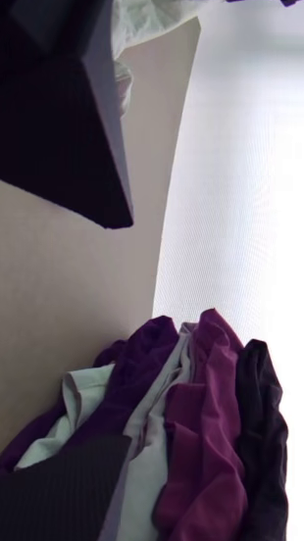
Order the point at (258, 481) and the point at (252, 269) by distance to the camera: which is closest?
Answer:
The point at (258, 481)
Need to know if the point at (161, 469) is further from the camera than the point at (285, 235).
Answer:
No
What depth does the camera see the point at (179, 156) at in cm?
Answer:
76.2 cm
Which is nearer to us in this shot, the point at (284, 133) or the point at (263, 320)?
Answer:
The point at (263, 320)
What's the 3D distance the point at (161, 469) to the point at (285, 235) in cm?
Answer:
53.1 cm
